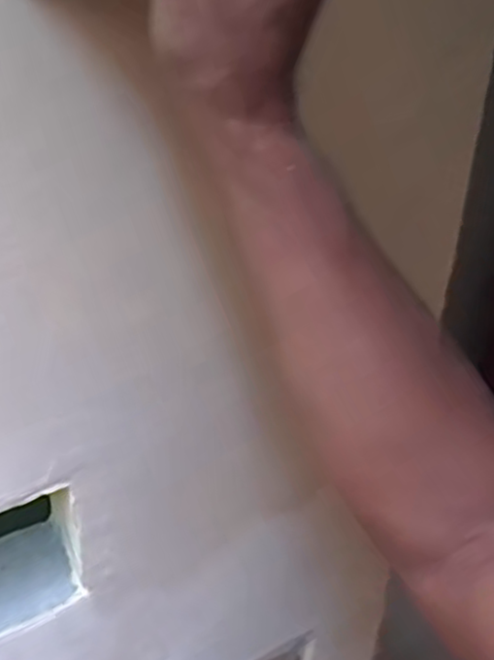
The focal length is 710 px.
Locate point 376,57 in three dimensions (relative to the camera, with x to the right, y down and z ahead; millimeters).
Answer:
(110, -233, 598)

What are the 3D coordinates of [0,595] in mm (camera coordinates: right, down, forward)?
(-223, 239, 656)

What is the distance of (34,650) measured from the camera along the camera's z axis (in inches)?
25.49

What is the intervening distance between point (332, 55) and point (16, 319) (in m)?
0.357

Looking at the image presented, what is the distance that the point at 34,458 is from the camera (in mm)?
540

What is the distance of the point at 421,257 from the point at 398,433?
0.367m

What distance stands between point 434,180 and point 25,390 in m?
0.394

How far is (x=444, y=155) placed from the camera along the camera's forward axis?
62.1 centimetres

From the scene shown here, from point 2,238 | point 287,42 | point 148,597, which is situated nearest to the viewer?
point 287,42

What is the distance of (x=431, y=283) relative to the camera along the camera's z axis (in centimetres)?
69.5

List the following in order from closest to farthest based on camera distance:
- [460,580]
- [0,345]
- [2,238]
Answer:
[460,580] → [2,238] → [0,345]

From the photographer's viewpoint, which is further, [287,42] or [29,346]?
[29,346]

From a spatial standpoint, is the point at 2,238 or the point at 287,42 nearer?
the point at 287,42

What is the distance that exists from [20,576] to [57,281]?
1.118 ft

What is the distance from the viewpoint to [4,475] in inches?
20.98

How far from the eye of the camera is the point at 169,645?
0.750 meters

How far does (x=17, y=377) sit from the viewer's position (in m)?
0.497

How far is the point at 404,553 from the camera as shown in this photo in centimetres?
35.8

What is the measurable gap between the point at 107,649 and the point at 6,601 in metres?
0.114

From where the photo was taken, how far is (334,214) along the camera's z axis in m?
0.333

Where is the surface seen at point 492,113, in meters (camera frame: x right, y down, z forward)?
(0.928, -0.821, 2.680)

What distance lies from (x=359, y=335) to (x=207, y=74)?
0.140 m

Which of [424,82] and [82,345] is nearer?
[82,345]
